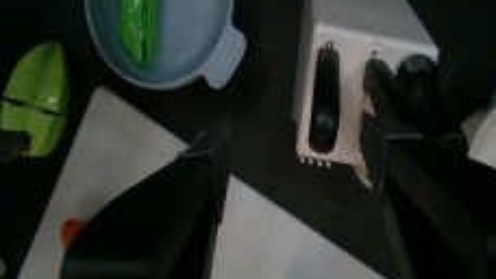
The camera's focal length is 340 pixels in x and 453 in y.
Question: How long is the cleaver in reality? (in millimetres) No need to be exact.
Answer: Roughly 54 millimeters.

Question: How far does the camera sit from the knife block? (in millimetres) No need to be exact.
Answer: I'd say 195 millimeters.

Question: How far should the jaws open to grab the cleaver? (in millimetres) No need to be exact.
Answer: Around 11 millimeters, I'd say.

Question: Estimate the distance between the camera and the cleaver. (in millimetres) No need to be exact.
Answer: It's 154 millimeters away.

